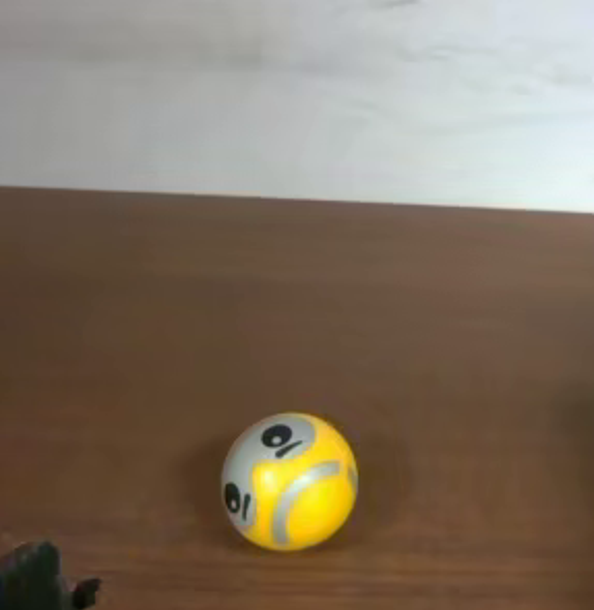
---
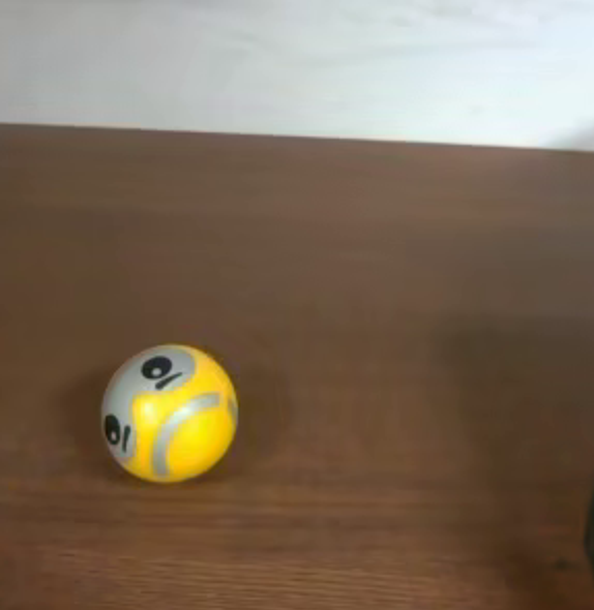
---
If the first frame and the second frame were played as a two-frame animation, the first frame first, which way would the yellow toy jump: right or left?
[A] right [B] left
[B]
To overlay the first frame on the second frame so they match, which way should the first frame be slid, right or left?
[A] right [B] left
[B]
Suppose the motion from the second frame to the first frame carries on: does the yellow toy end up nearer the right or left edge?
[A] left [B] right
[B]
